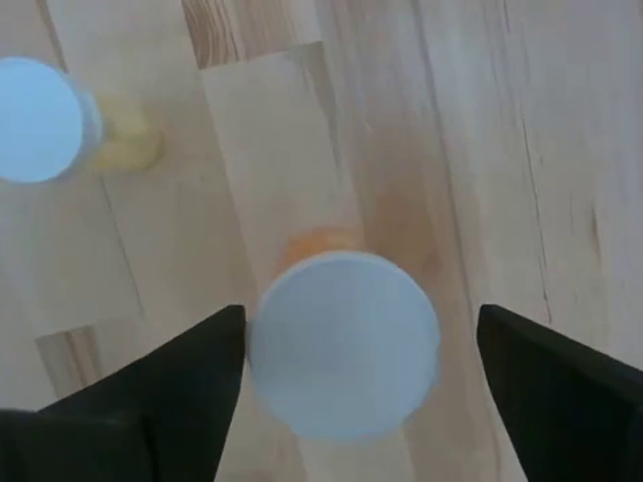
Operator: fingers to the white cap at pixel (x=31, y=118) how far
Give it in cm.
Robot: Something like 8.5cm.
